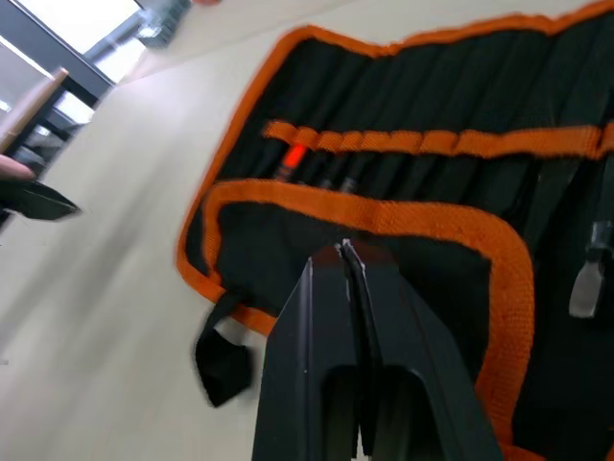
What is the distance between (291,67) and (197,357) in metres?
0.163

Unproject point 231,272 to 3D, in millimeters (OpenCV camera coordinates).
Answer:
(-36, 21, 177)

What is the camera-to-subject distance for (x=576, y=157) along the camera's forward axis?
4.45 inches

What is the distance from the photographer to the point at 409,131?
0.513 ft

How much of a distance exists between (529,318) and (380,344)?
5.7cm

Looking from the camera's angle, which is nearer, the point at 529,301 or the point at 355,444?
the point at 355,444

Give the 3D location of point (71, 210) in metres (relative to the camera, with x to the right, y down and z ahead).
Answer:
(-0.139, -0.010, 0.218)

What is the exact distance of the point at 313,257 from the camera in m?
0.082

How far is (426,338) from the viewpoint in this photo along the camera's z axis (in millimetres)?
62

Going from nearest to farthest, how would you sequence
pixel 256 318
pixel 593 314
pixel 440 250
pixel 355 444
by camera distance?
1. pixel 355 444
2. pixel 593 314
3. pixel 440 250
4. pixel 256 318

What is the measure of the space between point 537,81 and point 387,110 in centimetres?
6.0

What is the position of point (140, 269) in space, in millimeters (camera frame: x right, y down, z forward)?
(-119, 30, 266)

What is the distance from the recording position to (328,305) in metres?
0.067

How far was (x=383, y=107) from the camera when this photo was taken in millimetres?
177

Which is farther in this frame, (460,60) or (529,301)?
(460,60)

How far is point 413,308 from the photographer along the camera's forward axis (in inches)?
2.62

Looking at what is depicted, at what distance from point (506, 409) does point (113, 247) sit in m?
0.304

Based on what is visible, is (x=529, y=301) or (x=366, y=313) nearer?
(x=366, y=313)

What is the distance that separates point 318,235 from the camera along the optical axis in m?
0.149

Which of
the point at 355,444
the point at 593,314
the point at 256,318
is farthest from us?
the point at 256,318

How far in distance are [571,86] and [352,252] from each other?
10.6 centimetres

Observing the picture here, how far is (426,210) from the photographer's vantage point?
0.411 feet

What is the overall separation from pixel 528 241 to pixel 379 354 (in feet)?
0.233
